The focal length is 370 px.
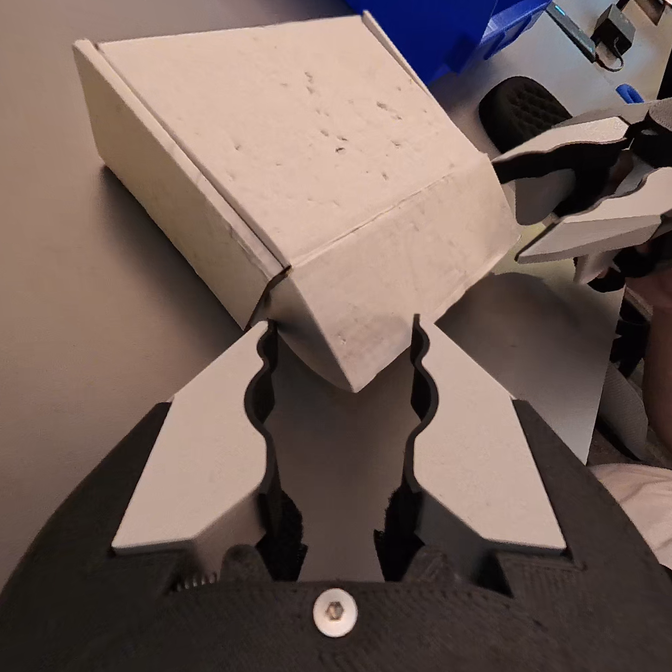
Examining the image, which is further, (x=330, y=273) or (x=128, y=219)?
(x=128, y=219)

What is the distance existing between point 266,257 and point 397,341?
0.06 meters

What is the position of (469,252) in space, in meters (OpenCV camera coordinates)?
(0.065, -0.040, 0.182)

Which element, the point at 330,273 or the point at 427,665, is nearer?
the point at 427,665

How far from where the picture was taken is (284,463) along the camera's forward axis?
0.527ft

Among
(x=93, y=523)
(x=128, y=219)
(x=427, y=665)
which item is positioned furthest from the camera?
(x=128, y=219)

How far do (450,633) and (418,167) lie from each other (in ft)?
0.57

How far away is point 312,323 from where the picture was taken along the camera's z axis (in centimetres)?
13.2

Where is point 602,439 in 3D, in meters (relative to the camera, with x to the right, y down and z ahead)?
(0.343, 0.134, 0.462)

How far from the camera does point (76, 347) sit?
146 mm

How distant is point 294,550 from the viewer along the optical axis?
0.487ft

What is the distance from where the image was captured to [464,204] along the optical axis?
18.3cm

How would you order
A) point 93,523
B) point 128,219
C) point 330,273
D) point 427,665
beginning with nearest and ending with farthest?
1. point 427,665
2. point 93,523
3. point 330,273
4. point 128,219

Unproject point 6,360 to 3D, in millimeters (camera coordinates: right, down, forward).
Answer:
(-117, 9, 136)

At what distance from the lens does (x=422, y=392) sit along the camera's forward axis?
0.336ft

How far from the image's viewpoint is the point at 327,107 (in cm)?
16.8

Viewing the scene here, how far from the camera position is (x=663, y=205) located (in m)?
0.18

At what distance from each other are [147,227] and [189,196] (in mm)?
52

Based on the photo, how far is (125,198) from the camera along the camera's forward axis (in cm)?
17.7

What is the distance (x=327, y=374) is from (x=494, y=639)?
105 millimetres

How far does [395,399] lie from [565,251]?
113mm

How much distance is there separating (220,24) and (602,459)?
1.929ft
